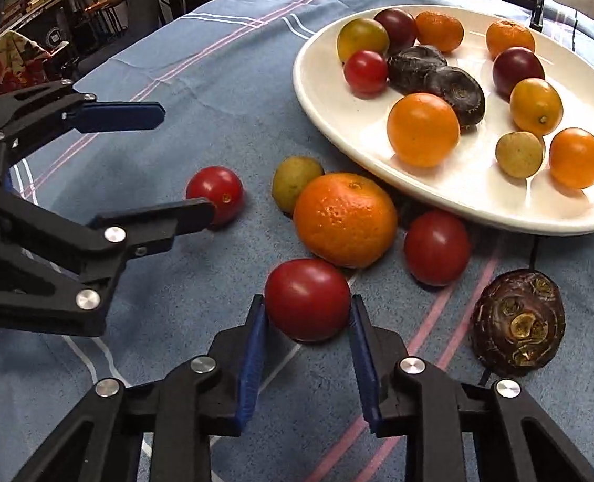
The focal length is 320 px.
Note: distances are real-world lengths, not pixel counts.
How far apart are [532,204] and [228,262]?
157mm

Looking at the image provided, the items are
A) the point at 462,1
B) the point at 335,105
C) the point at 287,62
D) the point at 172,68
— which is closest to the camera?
the point at 335,105

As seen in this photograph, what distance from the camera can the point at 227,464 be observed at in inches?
3.98

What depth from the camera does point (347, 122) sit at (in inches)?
7.13

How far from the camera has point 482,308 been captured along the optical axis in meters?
0.106

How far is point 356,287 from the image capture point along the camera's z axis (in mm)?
137

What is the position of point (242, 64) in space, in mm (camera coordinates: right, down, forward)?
(-51, -158, 258)

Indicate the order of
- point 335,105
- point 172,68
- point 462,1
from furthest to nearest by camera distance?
point 462,1
point 172,68
point 335,105

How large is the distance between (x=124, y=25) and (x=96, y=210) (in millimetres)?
3279

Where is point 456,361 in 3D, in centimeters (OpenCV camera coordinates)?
(6.3, 4.9, 11.2)

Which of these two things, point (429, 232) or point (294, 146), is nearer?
point (429, 232)

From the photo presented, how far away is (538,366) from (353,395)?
0.239 feet

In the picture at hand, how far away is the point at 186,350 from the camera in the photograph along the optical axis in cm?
13.0

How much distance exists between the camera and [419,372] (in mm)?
73

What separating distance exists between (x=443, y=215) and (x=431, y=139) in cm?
4.1

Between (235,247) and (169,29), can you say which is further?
(169,29)

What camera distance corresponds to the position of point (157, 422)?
57 millimetres

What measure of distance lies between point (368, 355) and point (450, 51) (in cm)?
26.3

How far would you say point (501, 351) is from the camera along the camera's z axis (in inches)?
3.80

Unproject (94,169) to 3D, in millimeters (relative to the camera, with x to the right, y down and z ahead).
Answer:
(-160, -54, 214)

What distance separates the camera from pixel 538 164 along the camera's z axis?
129 mm

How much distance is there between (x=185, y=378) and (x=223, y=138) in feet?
0.551
